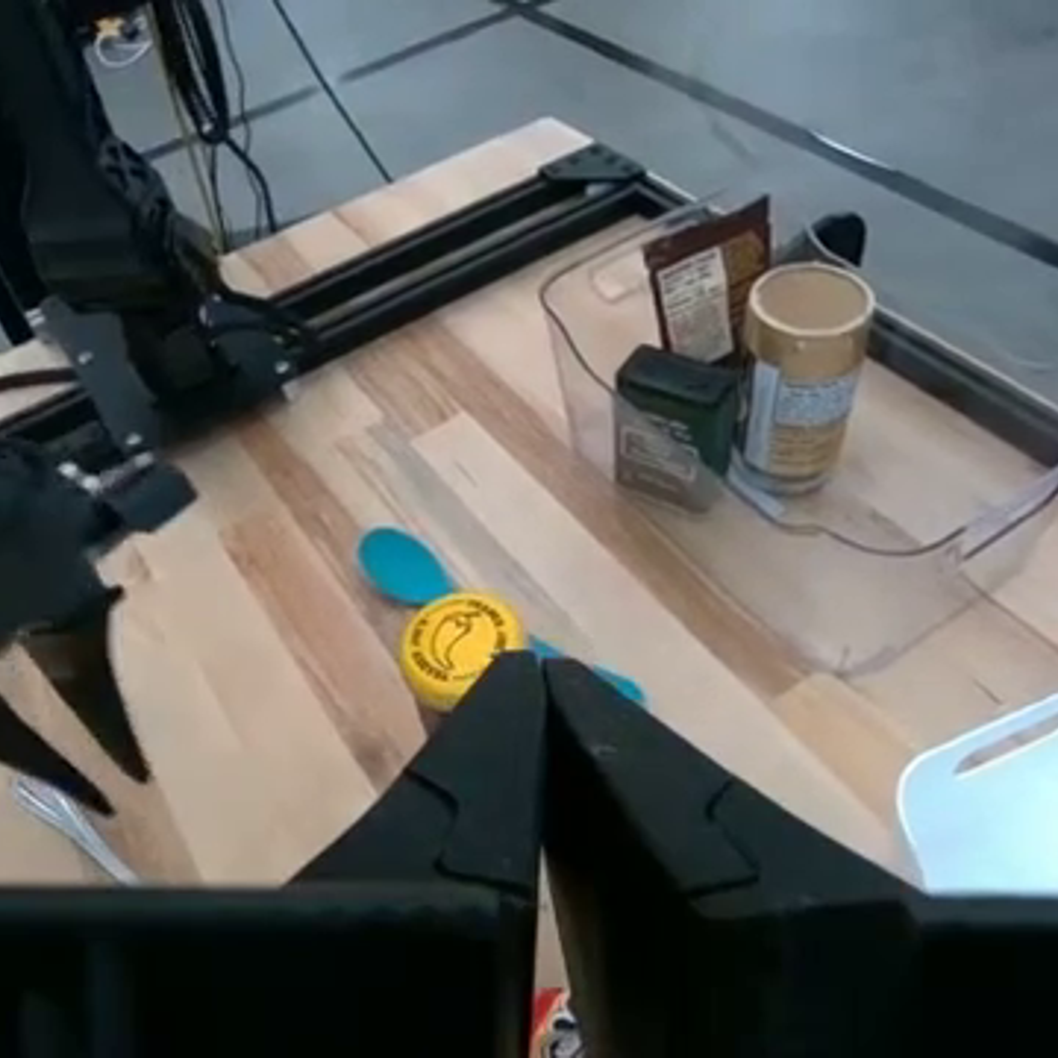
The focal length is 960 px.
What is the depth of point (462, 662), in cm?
36.0
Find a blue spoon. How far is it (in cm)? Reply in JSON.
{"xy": [404, 568], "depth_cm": 52.6}
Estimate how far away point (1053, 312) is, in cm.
197.4
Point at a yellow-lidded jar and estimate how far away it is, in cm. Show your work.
Pixel: (462, 630)
Edges: (408, 683), (502, 603)
Size in pixels = √((502 − 408)² + (683 − 603)²) = 123 px
Actual size ≈ 4.8 cm
Depth = focal length × actual size / size in pixels = 960 × 4.8 / 123 = 37.5 cm
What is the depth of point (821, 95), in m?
2.698
